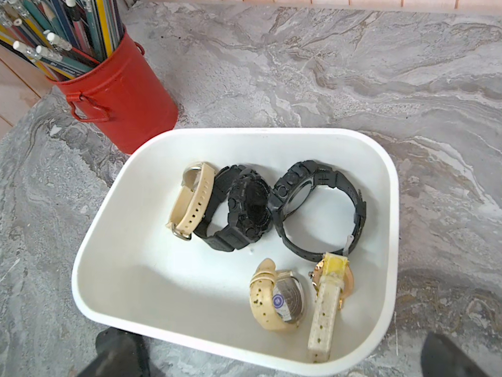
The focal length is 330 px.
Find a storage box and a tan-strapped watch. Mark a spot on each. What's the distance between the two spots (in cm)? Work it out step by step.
Storage box: pixel (159, 286), depth ≈ 30.3 cm
Tan-strapped watch: pixel (189, 210), depth ≈ 29.4 cm
Difference in the image plane ≈ 7.2 cm
Depth difference = 30.3 − 29.4 = 0.9 cm
Straight-line distance = √(difference in the image plane² + depth difference²) = √(7.2² + 0.9²) = 7.3 cm
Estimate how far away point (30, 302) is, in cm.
34.4
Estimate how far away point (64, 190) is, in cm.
42.5
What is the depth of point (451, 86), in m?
0.349
